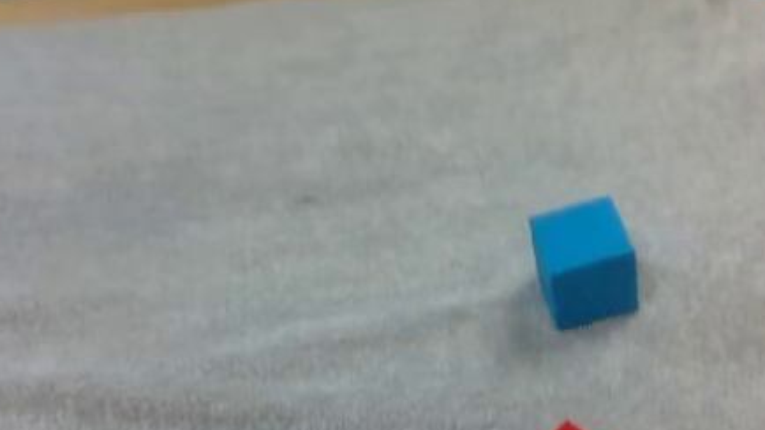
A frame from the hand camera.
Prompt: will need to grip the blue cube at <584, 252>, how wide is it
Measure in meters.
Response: I'd put it at 0.043 m.

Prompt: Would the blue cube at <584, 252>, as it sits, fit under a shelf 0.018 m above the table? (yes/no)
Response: no

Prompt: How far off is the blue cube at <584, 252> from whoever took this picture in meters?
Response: The depth is 0.478 m.

